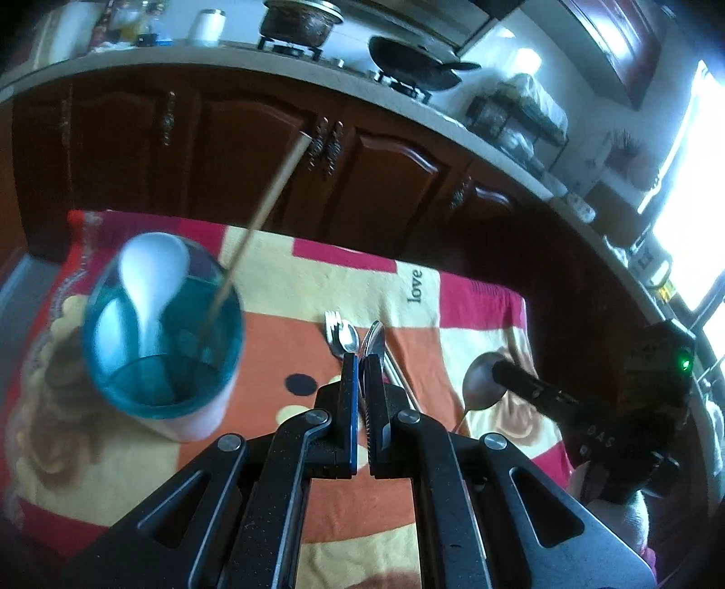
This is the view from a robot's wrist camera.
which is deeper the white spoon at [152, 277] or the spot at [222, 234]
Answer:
In this photo, of the white spoon at [152, 277] and the spot at [222, 234], the more distant one is the spot at [222, 234].
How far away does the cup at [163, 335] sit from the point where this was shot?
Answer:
The cup at [163, 335] has a depth from the camera of 18.2 cm.
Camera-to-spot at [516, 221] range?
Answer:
The scene depth at the spot at [516, 221] is 88.1 cm.
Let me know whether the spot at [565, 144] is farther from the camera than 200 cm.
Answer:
No
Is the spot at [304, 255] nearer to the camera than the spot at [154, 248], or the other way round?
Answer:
Between the spot at [154, 248] and the spot at [304, 255], the lens is nearest to the spot at [154, 248].
